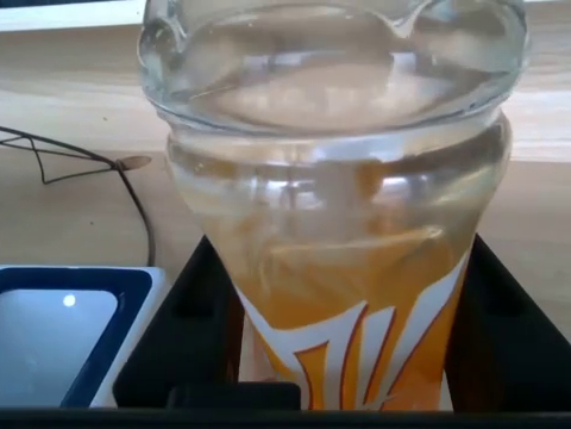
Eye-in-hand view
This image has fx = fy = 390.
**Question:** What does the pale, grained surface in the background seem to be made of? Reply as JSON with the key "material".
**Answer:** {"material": "wood"}

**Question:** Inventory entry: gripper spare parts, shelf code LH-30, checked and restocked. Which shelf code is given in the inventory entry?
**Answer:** LH-30

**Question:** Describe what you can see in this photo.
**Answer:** A clear container with an orange and white design fills the middle of the view, between the black jaws of a gripper. To the left are a shallow white dish with a dark blue rim and a thin dark cord. They are on a pale surface with a wood-like grain.

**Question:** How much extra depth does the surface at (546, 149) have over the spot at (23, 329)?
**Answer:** The range offset of the surface at (546, 149) beyond the spot at (23, 329) is 8.1 in.

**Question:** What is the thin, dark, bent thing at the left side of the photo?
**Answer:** A thin cord or wire

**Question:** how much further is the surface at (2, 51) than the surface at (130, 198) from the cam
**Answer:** With the surface at (130, 198) set to zero depth, the surface at (2, 51) sits at 3.1 in.

